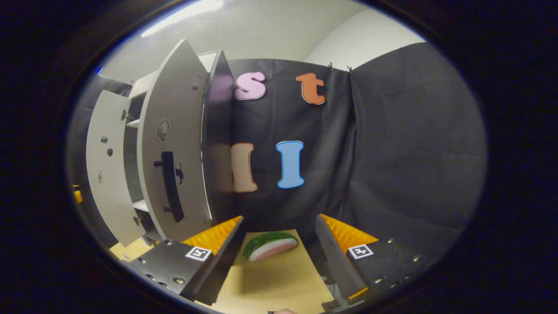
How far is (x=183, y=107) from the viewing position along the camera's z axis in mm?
286

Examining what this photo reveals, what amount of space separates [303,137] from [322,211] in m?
0.61

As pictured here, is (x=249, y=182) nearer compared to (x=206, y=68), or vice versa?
(x=206, y=68)

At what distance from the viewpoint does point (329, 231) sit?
0.11m

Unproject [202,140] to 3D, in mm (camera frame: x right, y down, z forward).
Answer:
(-253, -73, 404)

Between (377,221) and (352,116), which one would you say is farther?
(352,116)

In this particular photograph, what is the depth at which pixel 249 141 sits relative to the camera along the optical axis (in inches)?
31.01

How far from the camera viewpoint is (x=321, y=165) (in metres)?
0.88

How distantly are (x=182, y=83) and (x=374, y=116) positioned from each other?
0.97 metres

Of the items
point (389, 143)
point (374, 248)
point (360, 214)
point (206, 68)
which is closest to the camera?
point (374, 248)

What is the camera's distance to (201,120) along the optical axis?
1.319 ft

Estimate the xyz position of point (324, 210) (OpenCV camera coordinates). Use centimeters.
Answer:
(32.6, 41.6, 92.7)

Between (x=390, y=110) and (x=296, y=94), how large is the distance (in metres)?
0.61

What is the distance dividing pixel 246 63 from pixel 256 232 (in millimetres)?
1345

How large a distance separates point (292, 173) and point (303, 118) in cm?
40.1

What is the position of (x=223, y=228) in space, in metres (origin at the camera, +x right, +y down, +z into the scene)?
(-0.055, 0.075, 0.114)

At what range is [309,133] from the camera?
855 mm

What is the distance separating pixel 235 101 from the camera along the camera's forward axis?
74.7 centimetres

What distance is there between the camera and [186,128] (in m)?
0.32

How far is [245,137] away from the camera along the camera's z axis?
30.69 inches

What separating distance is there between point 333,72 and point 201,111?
102.7cm

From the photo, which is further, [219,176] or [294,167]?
[294,167]

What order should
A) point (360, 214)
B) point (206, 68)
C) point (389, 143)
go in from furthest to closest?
point (360, 214), point (389, 143), point (206, 68)
